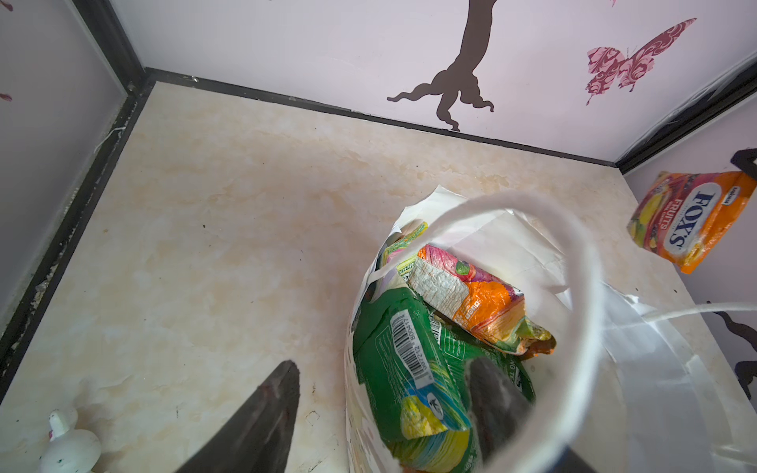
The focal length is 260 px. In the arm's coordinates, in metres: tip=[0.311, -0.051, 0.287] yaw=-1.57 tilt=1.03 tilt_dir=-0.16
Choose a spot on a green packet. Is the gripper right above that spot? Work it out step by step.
Green packet: pixel (401, 360)
Spot straight below the gripper: (323, 391)
Offset right in the image ≈ 0.026 m
Offset up in the image ≈ 0.011 m
Image right, in the arm's axes = (cos(yaw), sin(yaw)) = (cos(-1.57), sin(-1.57)) = (0.001, -1.000)
Image up, in the arm's axes = (-sin(yaw), cos(yaw)) = (1.000, 0.001)
Move = offset right · image right + offset up · image up = 0.026 · (0.001, -1.000) + 0.011 · (1.000, 0.001) = (0.011, -0.026) m
New position = tip + move = (0.311, -0.051) + (0.011, -0.026) = (0.322, -0.077) m
Distance to move = √(0.011² + (-0.026)²) = 0.028 m
Lined up (within 0.02 m)? 0.028 ≥ 0.02, so no
